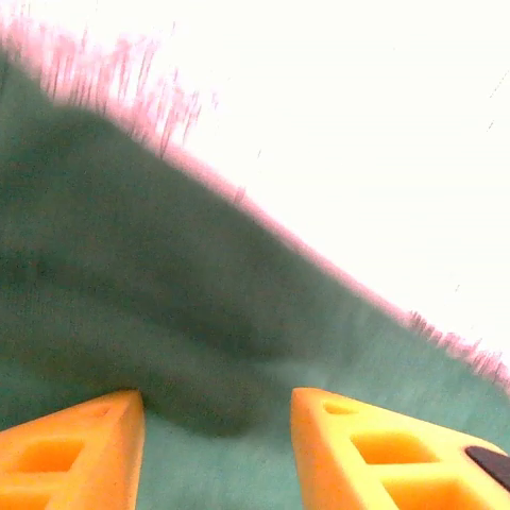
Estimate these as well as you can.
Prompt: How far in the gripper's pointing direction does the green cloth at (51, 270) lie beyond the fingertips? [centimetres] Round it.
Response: ~2 cm

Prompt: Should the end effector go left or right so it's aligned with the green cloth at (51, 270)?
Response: left

